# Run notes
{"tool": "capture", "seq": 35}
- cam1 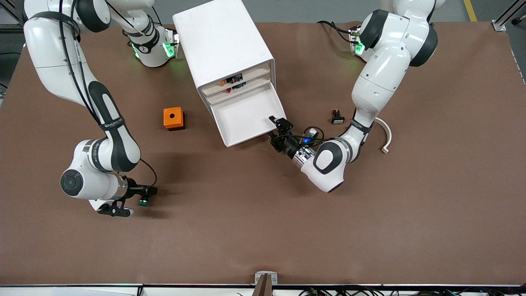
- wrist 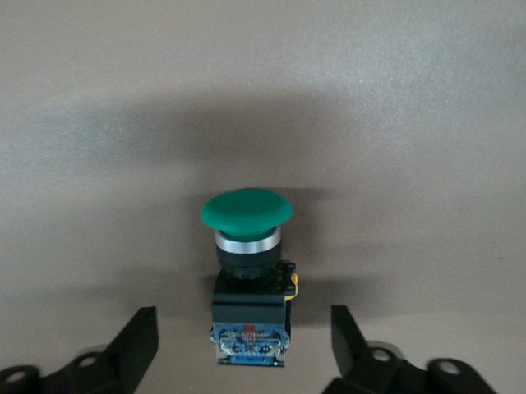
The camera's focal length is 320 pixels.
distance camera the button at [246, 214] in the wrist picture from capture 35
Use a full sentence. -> From where the picture was taken, the button at [246, 214] in the wrist picture from capture 35 is about 13.3 cm away.
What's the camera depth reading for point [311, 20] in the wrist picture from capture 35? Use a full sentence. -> From the look of it, point [311, 20] in the wrist picture from capture 35 is 13.3 cm from the camera.
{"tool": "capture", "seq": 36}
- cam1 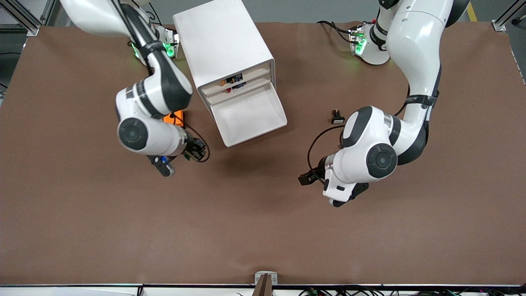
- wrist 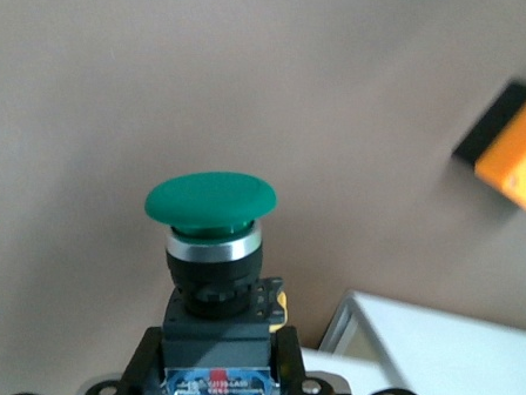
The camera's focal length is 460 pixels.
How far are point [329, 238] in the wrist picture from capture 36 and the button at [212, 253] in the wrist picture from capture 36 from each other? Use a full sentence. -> The direct distance between point [329, 238] in the wrist picture from capture 36 and the button at [212, 253] in the wrist picture from capture 36 works out to 25.4 cm.
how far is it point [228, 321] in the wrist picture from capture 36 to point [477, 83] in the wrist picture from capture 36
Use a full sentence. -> Between point [228, 321] in the wrist picture from capture 36 and point [477, 83] in the wrist picture from capture 36, the distance is 28.7 cm.
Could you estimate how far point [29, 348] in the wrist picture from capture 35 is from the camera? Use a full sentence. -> Point [29, 348] in the wrist picture from capture 35 is at a depth of 19.7 cm.
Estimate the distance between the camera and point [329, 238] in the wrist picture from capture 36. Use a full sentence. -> The z-distance from the camera to point [329, 238] in the wrist picture from capture 36 is 37.3 cm.
